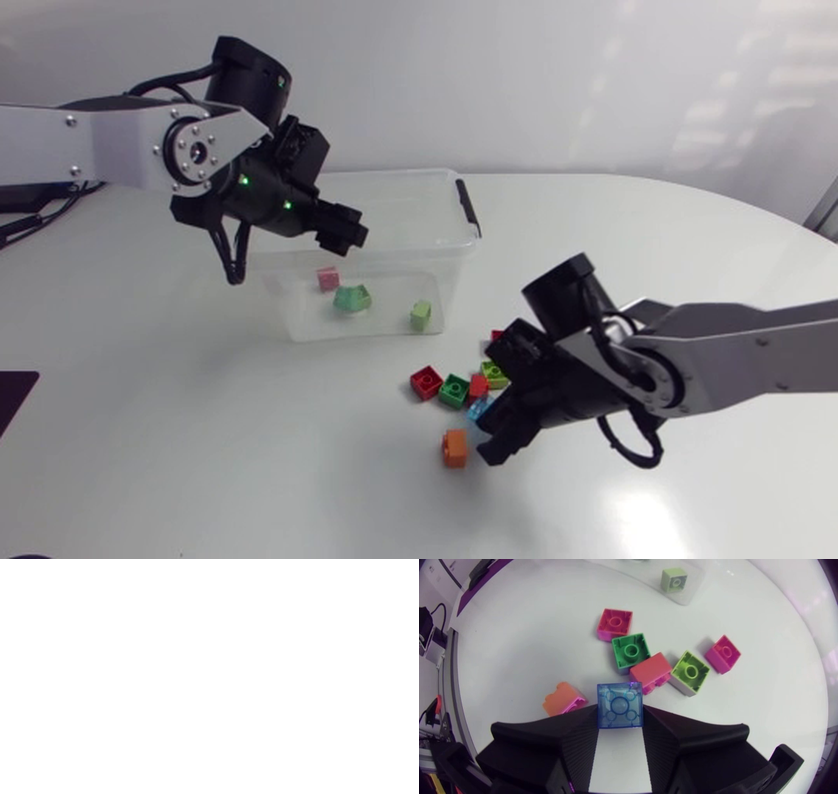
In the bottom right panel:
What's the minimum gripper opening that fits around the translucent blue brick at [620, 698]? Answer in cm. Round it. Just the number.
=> 3
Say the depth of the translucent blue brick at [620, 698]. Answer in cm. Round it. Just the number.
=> 10
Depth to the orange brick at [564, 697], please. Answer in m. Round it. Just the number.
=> 0.12
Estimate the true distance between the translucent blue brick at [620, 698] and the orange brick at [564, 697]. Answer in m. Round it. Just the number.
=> 0.05
